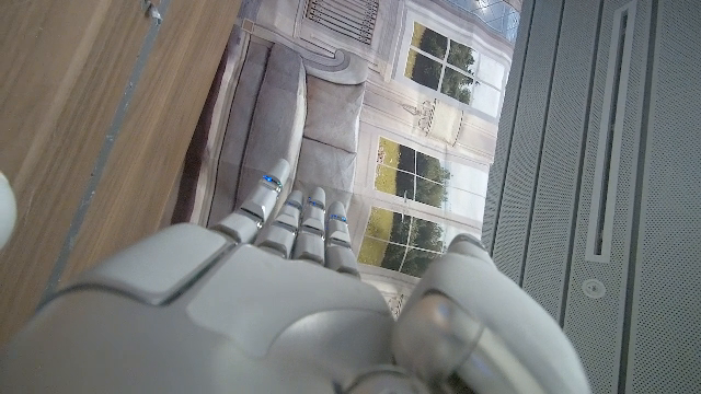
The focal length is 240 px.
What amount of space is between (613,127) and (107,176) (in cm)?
174.4

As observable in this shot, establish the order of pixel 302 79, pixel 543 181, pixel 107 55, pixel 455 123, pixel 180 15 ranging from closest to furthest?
pixel 107 55, pixel 180 15, pixel 302 79, pixel 455 123, pixel 543 181

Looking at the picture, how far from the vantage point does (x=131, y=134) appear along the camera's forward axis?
0.332m

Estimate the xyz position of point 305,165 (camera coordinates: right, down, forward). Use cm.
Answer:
(-11.8, -9.0, 59.9)

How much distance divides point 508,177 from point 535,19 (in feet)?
3.676

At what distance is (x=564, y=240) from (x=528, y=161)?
0.484 meters

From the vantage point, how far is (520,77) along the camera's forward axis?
1.669 m

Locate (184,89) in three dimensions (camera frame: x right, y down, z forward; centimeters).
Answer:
(-30.8, -19.7, 44.5)

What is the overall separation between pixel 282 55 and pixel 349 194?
1.202 ft

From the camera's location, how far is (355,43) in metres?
0.676

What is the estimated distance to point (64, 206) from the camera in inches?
10.00

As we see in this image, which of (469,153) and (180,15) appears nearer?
(180,15)

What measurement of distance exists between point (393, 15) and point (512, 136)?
4.193ft

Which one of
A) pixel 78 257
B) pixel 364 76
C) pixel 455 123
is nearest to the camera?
pixel 78 257

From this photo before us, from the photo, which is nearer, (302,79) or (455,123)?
(302,79)

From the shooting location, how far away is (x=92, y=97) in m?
0.251

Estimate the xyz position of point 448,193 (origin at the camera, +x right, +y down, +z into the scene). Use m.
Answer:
(0.293, -0.035, 0.746)

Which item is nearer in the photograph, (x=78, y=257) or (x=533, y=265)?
(x=78, y=257)

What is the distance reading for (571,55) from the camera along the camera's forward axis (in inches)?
55.32

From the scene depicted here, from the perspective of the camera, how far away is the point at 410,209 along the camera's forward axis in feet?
2.249

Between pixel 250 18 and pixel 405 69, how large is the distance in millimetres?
430

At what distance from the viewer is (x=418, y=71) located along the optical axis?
736 millimetres

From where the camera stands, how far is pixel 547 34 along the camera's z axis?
5.207 ft
